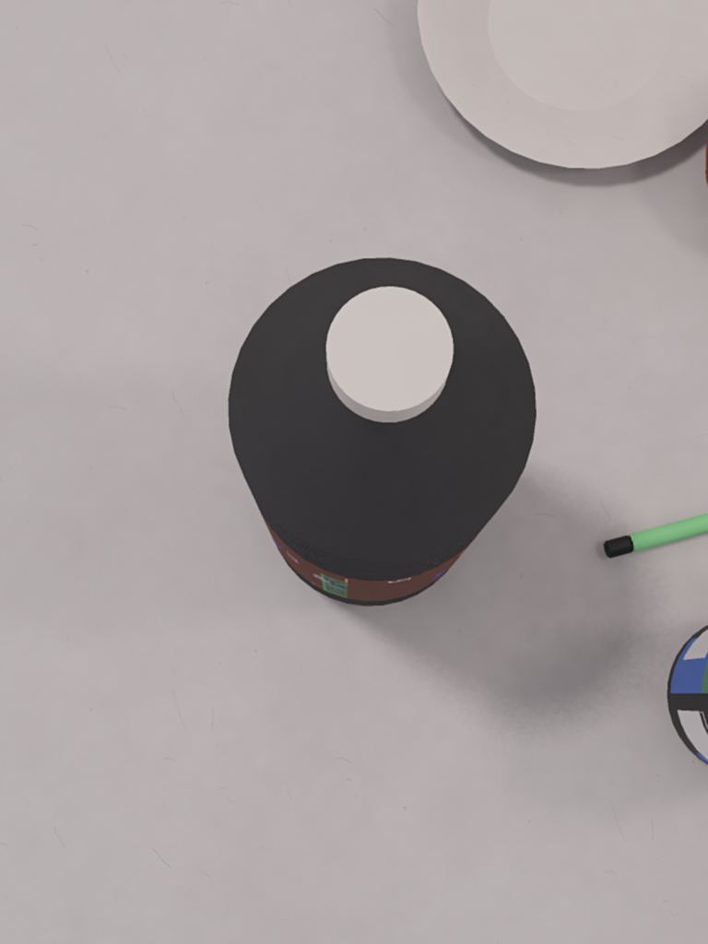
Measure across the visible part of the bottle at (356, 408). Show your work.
Real span ≈ 8.6 cm
Edges: (254, 324), (490, 518)
Apparent span = sqrt((490 - 254)^2 + (518 - 324)^2) = 306 px
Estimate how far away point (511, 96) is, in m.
0.703
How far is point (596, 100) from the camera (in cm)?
70.7
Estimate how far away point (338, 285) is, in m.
0.438
